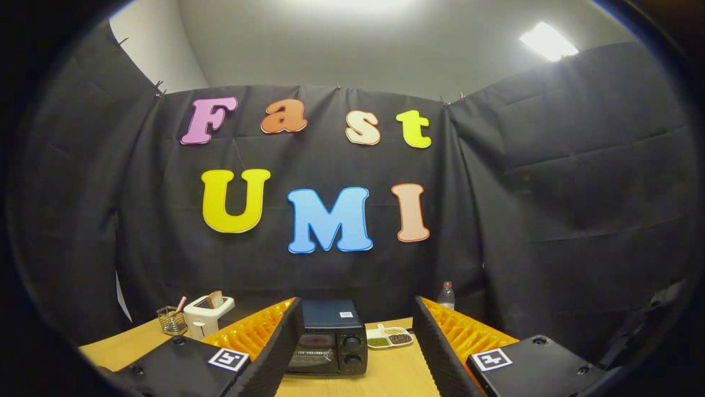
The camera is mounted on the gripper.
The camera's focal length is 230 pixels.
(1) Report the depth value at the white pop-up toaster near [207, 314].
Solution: 18.4 inches
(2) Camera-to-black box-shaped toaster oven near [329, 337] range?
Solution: 16.2 inches
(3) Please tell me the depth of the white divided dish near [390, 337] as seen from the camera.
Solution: 23.8 inches
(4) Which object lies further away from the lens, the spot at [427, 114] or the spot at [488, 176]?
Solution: the spot at [427, 114]
